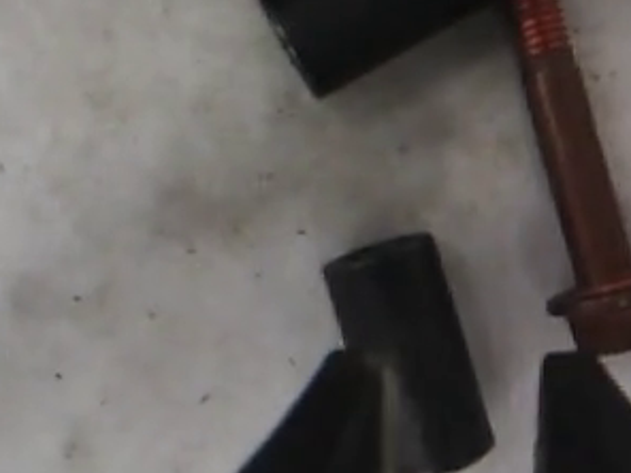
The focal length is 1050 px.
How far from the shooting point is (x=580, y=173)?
0.16 metres

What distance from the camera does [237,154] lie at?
16.6 cm

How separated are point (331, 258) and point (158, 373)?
31mm

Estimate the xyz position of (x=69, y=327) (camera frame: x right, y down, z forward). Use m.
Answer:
(-0.037, 0.013, 0.167)

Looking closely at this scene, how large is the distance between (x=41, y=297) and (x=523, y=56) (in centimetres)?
8.2

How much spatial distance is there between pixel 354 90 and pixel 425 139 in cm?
1.4

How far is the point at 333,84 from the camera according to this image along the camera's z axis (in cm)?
15.3

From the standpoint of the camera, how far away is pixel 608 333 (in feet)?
0.51

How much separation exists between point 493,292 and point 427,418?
1.00 inches

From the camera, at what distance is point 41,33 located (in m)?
0.16

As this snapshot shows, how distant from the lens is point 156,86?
165 mm

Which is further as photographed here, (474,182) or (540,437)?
(474,182)

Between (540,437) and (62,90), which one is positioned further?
(62,90)

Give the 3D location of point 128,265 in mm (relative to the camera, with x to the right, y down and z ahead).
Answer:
(-28, 4, 167)

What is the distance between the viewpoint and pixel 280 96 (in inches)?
6.50

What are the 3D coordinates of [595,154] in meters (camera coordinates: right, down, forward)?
(0.043, -0.012, 0.157)

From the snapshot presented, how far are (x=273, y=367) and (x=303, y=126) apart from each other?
0.04 m

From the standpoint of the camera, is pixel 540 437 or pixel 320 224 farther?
pixel 320 224

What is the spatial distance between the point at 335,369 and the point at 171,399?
64 millimetres

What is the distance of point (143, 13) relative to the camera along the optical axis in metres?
0.16

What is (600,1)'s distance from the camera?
6.49 inches
